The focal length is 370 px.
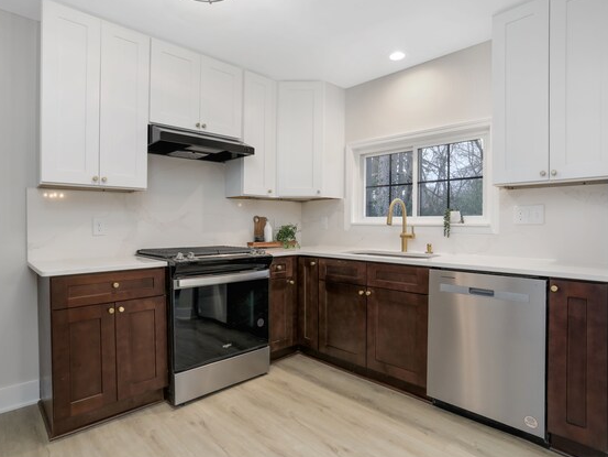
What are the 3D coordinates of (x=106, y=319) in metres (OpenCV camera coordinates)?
(-1.12, 0.52, 2.07)

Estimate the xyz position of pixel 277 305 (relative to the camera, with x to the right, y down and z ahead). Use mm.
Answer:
(-215, 623, 2967)

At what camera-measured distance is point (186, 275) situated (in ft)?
7.58

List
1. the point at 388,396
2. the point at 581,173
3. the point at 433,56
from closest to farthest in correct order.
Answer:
the point at 581,173
the point at 388,396
the point at 433,56

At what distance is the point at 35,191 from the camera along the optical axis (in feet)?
7.74

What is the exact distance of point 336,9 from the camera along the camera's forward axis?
227 cm

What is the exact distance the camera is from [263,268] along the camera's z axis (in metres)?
2.77

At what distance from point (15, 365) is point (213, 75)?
95.0 inches

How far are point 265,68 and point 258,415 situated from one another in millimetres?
2648

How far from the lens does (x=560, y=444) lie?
187cm

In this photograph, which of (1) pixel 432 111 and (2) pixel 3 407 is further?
(1) pixel 432 111

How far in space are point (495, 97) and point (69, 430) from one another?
3.14 m

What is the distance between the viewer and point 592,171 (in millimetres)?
1963

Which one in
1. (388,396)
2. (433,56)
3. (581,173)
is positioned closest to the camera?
(581,173)

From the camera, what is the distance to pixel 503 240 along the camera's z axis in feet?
8.36

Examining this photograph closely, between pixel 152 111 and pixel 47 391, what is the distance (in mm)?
1846

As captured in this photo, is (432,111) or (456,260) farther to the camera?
(432,111)

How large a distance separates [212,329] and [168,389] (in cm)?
45

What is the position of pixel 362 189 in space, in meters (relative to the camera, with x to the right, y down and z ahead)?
(0.57, -0.38, 3.59)

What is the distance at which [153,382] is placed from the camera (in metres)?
2.26

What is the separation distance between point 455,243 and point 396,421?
4.45 feet

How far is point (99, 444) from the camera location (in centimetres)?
191

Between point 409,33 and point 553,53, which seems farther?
point 409,33
